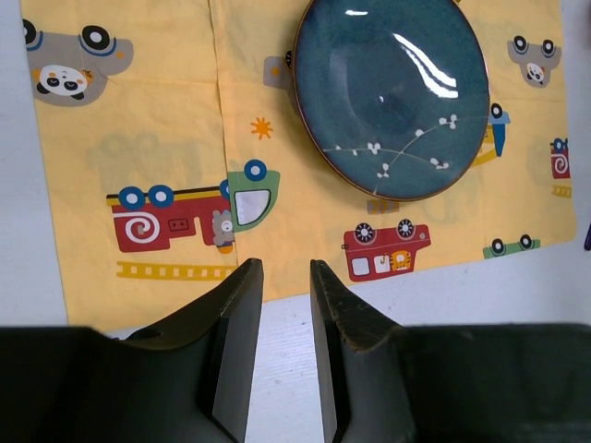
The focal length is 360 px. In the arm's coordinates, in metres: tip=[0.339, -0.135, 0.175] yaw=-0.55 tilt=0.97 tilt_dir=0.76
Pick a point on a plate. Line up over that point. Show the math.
Plate: pixel (392, 92)
Going straight down, the gripper lands at: (223, 252)
Offset right in the image ≈ 0.161 m
Offset up in the image ≈ 0.151 m
Image right, in the arm's axes = (cos(yaw), sin(yaw)) = (cos(-0.55), sin(-0.55)) = (0.853, -0.523)
Image up, in the arm's axes = (-sin(yaw), cos(yaw)) = (0.523, 0.853)
Move = offset right · image right + offset up · image up = 0.161 · (0.853, -0.523) + 0.151 · (0.523, 0.853) = (0.216, 0.045) m
Target = tip + move = (0.339, -0.135) + (0.216, 0.045) = (0.555, -0.090) m
Length of the move = √(0.216² + 0.045²) = 0.221 m
Lined up before moving (within 0.02 m)? 0.221 ≥ 0.02, so no
